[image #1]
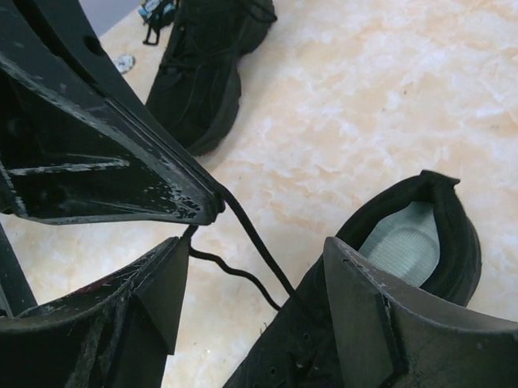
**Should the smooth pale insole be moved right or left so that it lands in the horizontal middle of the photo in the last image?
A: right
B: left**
B: left

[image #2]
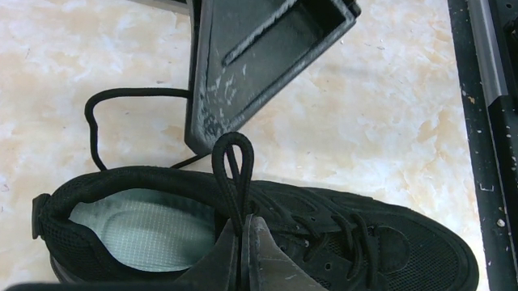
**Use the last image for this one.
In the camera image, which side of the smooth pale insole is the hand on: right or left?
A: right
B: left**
A: right

